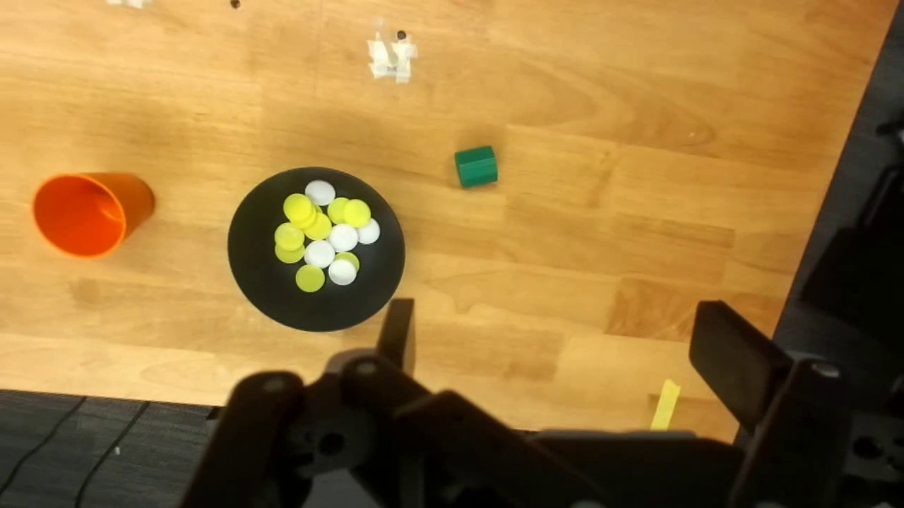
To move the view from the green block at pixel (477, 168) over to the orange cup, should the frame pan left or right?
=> left
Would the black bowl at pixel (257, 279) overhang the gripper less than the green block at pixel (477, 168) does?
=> no
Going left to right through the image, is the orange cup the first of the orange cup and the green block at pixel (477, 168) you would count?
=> yes
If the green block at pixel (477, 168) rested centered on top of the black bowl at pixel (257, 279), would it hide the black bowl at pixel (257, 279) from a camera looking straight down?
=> no
